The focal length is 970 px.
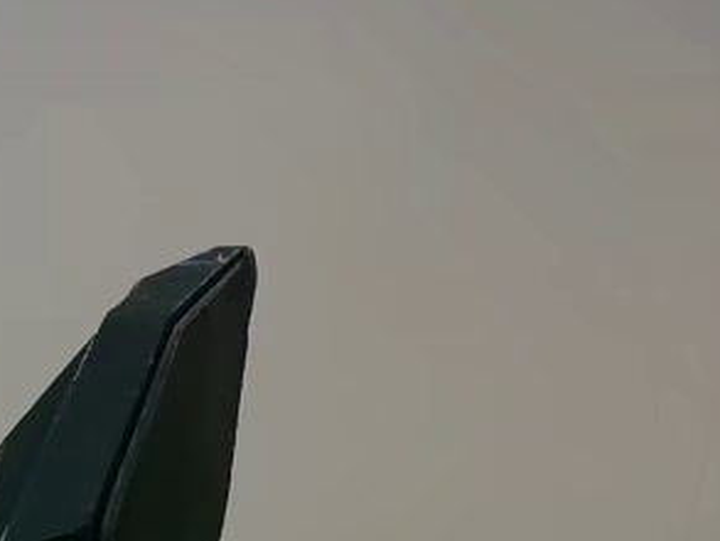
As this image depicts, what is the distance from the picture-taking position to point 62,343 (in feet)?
0.969

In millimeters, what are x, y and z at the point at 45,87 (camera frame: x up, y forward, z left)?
(81, 437, 137)

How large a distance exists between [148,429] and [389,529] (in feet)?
0.523

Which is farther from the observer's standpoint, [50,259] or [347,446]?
[50,259]

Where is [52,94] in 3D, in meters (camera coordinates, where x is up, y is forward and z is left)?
(0.076, 0.430, 0.132)

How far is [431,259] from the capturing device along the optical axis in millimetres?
329

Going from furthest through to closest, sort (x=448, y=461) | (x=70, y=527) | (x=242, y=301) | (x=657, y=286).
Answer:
(x=657, y=286) > (x=448, y=461) > (x=242, y=301) > (x=70, y=527)

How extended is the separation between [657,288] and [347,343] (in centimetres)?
10.5

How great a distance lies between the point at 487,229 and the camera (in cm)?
34.3

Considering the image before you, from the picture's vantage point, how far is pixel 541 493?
24.5cm

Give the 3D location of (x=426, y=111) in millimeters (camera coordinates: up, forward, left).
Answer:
(69, 419, -29)

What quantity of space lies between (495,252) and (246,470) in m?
0.123

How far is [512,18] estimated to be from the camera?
50.9 centimetres

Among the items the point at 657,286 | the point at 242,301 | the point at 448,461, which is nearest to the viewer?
the point at 242,301

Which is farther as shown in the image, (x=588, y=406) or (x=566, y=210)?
(x=566, y=210)

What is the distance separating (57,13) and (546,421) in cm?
36.3

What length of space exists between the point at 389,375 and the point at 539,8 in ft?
1.022

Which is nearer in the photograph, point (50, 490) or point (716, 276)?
point (50, 490)

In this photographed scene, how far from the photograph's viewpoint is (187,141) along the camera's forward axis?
1.301 feet

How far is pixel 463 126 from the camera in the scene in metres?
0.408

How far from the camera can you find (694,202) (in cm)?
35.9

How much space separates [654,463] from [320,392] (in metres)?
0.093

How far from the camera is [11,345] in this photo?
294mm
